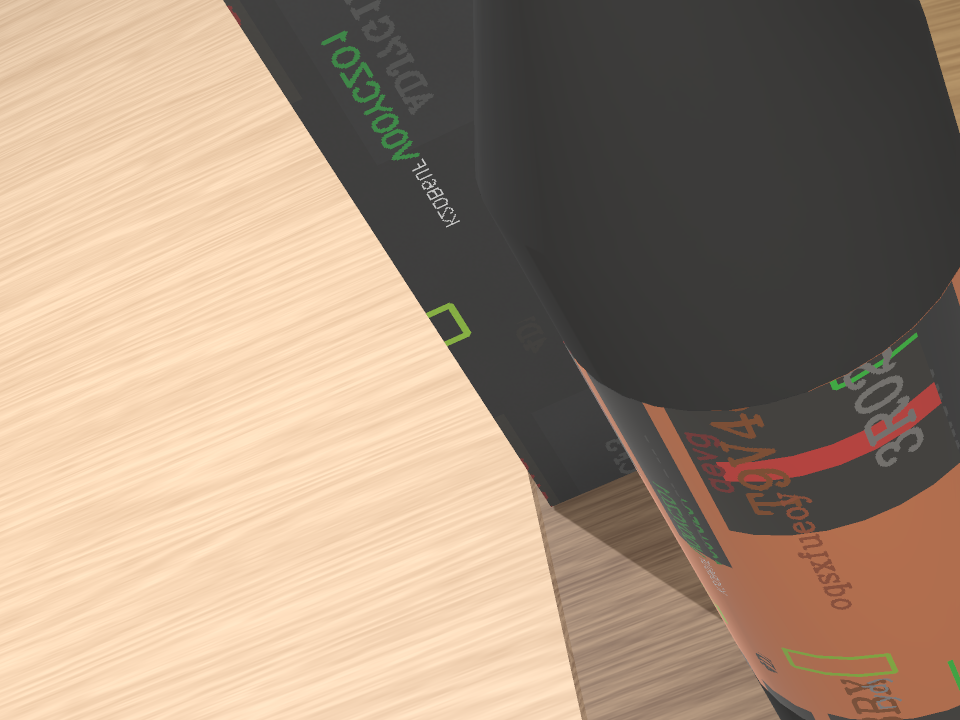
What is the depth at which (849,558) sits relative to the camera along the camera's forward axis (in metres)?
0.299

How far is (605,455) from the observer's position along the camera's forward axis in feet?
1.533

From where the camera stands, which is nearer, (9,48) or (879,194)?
(879,194)

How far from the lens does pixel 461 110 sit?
0.383 meters

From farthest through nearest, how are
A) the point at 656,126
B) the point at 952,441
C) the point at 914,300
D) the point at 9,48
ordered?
the point at 9,48 > the point at 952,441 > the point at 914,300 > the point at 656,126

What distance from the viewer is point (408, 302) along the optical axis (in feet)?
5.484

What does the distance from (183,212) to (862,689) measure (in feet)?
5.517

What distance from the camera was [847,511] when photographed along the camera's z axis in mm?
290

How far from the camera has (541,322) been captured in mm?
430

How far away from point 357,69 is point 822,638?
15.8 cm

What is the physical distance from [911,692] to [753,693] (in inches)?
3.36

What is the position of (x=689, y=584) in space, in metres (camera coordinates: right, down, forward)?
(0.055, 0.059, 0.442)

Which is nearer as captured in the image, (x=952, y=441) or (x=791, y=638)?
(x=952, y=441)

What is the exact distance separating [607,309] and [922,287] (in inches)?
1.97

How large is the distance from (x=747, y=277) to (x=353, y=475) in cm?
130.7

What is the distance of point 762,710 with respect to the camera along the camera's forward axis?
0.409m

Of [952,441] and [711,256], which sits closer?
[711,256]

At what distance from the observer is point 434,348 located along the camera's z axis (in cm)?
161.1

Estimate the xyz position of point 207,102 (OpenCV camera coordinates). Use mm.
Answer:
(-337, -318, 2083)

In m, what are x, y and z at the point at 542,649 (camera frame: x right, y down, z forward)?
(0.049, 0.228, 1.326)

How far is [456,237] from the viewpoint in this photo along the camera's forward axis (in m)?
0.408

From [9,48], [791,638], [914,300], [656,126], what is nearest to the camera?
[656,126]

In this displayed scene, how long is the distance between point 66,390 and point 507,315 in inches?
57.37
